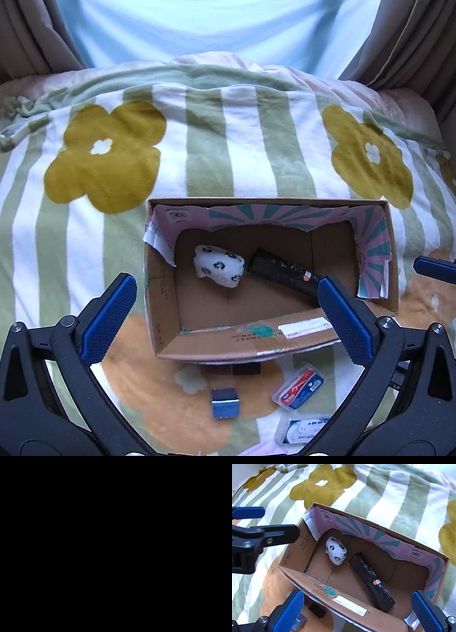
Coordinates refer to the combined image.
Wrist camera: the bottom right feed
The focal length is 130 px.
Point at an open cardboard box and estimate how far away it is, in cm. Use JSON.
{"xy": [378, 528], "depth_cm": 24.7}
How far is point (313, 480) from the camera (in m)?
0.47
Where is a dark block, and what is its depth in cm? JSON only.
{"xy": [317, 611], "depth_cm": 29.1}
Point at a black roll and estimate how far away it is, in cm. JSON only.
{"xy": [369, 579], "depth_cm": 29.1}
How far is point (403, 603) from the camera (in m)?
0.27
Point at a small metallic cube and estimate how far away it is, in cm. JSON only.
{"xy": [299, 622], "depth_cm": 26.6}
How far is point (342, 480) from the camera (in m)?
0.44
